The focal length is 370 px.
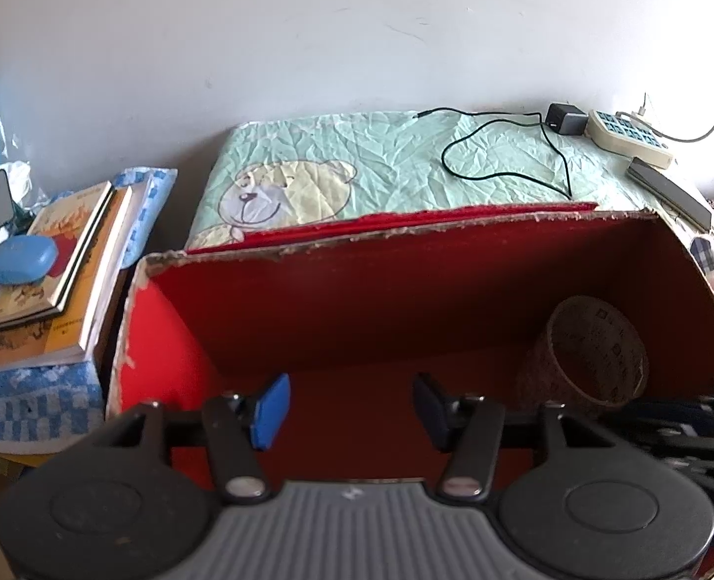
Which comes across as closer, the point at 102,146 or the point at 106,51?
the point at 106,51

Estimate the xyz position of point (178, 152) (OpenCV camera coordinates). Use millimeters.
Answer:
(-291, -225, 522)

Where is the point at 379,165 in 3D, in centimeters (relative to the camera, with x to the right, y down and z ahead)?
(2.6, -14.7, 41.9)

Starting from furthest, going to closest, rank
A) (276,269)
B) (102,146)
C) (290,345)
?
(102,146)
(290,345)
(276,269)

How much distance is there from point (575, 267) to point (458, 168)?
253 millimetres

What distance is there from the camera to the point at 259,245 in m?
0.157

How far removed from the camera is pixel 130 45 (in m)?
0.367

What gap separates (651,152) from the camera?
43.2 centimetres

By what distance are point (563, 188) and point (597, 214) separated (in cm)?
26.9

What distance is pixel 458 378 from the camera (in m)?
0.252

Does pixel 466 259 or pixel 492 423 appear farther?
pixel 466 259

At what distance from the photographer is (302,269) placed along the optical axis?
0.169 m

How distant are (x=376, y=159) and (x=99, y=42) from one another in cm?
45.7

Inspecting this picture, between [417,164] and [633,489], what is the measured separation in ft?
1.377

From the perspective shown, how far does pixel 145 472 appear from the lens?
0.188 feet

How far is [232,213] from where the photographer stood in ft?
1.221

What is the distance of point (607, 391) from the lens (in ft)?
0.733

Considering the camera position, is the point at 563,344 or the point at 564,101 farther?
the point at 564,101

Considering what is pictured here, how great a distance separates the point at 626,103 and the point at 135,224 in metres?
0.831

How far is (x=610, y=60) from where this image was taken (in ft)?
1.400

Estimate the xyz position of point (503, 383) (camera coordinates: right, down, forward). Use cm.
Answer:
(10.6, 6.8, 24.7)

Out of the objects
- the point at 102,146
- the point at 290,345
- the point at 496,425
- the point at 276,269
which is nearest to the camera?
the point at 496,425

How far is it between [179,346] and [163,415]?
0.337 feet
